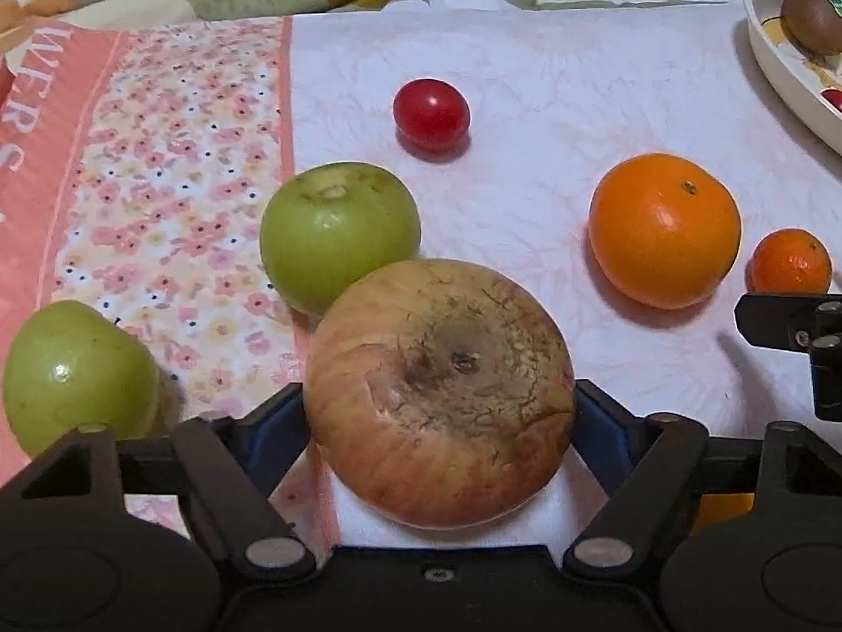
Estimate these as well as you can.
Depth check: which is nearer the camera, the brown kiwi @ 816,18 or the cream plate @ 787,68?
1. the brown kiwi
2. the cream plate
2
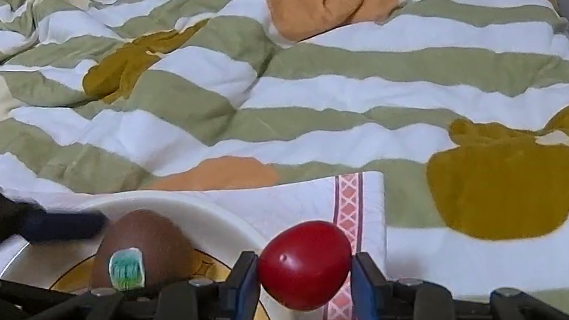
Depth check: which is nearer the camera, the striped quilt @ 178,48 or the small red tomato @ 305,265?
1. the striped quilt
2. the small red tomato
2
